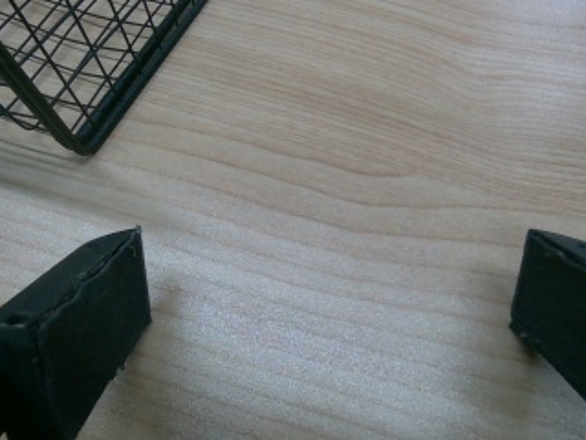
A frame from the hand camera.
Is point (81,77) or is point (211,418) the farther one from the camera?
point (81,77)
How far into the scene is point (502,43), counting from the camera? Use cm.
14.1 cm
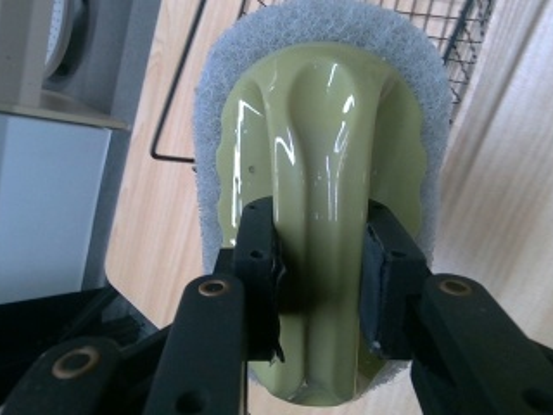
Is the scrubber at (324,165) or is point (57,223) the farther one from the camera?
point (57,223)
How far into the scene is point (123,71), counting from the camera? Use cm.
149.8 cm
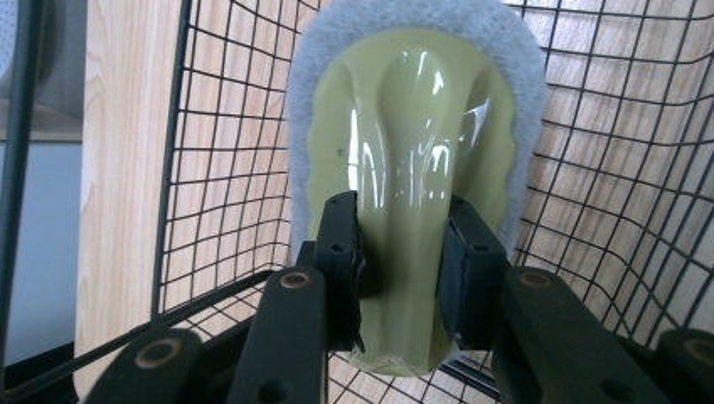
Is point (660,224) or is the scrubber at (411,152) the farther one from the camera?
point (660,224)
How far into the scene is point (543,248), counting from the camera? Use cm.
14.7 cm
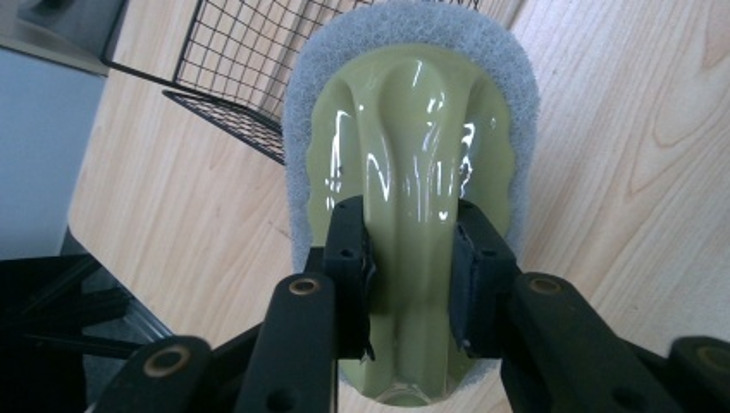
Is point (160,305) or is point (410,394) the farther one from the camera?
point (160,305)
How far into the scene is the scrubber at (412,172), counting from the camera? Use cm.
8.5 cm
